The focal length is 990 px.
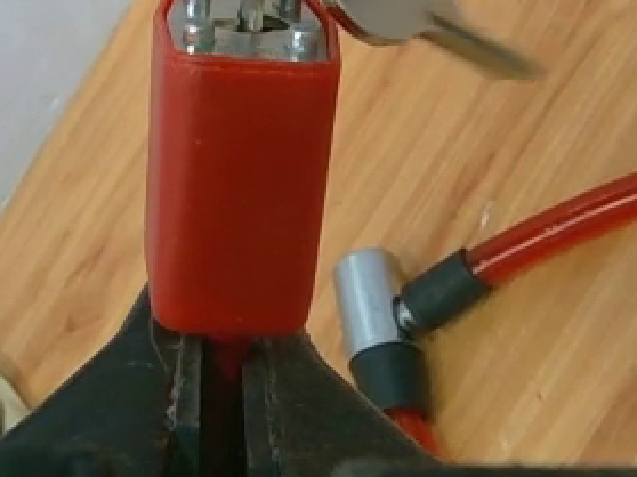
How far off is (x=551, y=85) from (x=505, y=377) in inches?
4.12

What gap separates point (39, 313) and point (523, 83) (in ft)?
1.00

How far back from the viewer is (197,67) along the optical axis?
89 millimetres

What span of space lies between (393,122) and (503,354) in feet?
0.39

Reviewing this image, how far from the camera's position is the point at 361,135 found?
0.41m

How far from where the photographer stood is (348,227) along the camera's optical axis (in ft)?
1.29

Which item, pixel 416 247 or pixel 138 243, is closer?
pixel 416 247

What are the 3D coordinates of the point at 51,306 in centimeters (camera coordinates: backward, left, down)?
(-53.0, 14.6, 3.7)

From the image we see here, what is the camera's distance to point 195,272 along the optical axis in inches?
3.90

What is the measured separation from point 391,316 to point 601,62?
0.11 metres

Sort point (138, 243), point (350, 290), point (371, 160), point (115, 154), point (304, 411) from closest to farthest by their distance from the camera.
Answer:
point (304, 411), point (350, 290), point (371, 160), point (138, 243), point (115, 154)

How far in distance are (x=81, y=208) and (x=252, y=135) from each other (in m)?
0.48

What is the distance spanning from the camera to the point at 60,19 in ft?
1.96

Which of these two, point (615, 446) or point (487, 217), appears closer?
point (615, 446)

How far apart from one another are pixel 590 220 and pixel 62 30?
1.320 feet

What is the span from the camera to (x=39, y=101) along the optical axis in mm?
613

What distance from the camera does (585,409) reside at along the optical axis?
0.29 meters

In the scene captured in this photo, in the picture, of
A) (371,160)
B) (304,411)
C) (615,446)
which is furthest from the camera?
(371,160)

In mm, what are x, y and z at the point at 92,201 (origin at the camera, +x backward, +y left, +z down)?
(-547, 128, -21)

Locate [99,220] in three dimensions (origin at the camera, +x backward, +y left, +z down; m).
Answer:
(-0.532, 0.120, -0.010)

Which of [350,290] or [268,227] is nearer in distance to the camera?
[268,227]

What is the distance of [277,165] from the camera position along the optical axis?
0.311 ft

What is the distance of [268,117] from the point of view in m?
0.09
